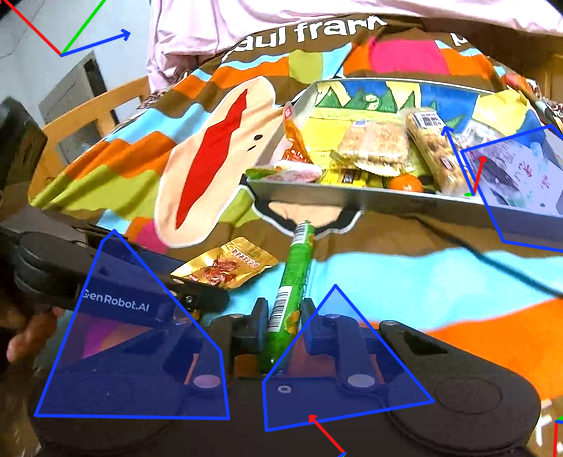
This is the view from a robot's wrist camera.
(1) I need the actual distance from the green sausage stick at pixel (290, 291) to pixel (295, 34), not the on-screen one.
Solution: ~55.6 centimetres
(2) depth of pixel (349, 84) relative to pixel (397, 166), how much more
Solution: ~13.5 centimetres
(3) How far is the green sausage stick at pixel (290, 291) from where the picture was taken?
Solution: ~14.8 centimetres
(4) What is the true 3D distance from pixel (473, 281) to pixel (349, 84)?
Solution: ~35.4 centimetres
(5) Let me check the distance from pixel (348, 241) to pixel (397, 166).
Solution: ~9.2 centimetres
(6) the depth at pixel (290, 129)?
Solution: ~28.6 centimetres
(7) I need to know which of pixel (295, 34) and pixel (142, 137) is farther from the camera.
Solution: pixel (295, 34)
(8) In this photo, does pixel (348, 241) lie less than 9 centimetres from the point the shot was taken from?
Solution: no
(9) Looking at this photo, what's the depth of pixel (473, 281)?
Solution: ~15.0 centimetres
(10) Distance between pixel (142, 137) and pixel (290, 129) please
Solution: ~24.8 centimetres
